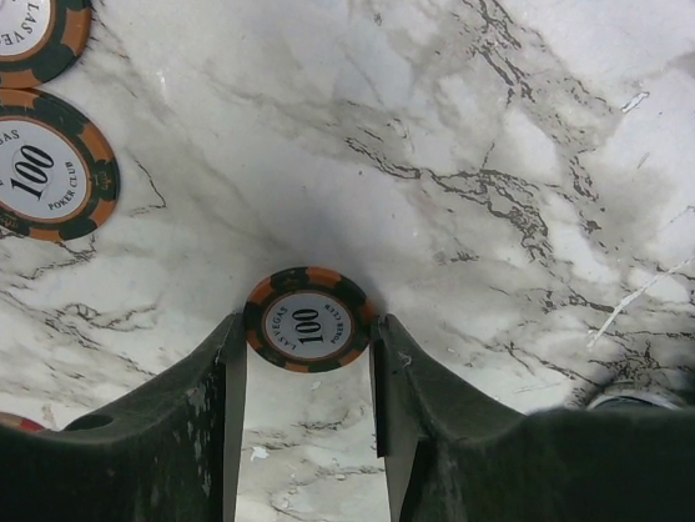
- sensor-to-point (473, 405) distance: 3 inches
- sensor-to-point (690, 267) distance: 6 inches
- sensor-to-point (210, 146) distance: 5 inches
